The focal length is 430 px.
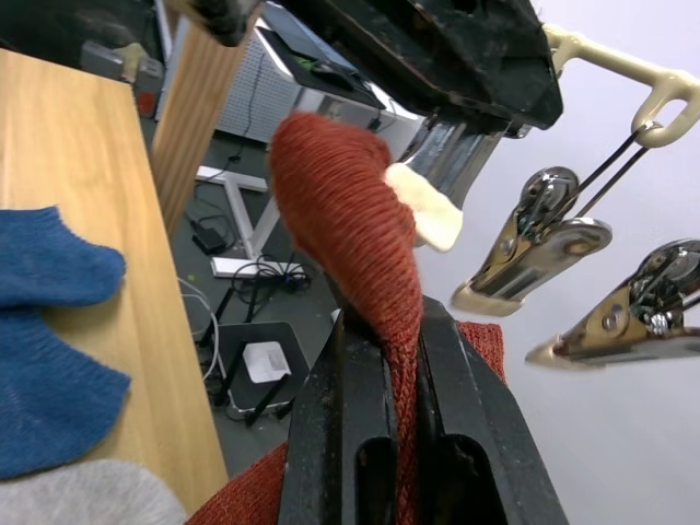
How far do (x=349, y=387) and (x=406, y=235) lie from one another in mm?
27

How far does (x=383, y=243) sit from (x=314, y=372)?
23 mm

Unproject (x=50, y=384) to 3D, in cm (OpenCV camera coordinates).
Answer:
(-15.9, 6.7, 22.5)

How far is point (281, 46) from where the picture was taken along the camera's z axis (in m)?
1.018

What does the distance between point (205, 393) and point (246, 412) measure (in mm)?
704

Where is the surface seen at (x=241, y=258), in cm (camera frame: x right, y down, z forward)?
(-31.0, -0.4, 123.2)

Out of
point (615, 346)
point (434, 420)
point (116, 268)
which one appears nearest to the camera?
point (434, 420)

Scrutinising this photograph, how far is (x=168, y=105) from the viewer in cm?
41.2

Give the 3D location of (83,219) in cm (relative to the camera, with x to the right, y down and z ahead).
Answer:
(-20.7, -3.2, 33.0)

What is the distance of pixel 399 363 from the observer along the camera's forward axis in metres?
0.067

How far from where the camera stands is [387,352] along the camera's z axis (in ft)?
0.223

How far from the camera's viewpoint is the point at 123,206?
36.2 centimetres

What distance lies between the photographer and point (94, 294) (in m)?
0.273

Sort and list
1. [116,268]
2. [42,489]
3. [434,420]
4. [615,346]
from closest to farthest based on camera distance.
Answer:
[434,420] → [615,346] → [42,489] → [116,268]

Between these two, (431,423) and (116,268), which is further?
(116,268)

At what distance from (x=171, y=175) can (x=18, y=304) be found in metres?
0.244

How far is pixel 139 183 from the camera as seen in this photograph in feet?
1.296

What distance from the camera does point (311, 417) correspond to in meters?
0.062

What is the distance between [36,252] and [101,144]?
0.175 m

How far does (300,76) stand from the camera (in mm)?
944

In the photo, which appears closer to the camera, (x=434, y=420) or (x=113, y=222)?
(x=434, y=420)

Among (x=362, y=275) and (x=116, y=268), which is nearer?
(x=362, y=275)

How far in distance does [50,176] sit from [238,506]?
1.228 feet
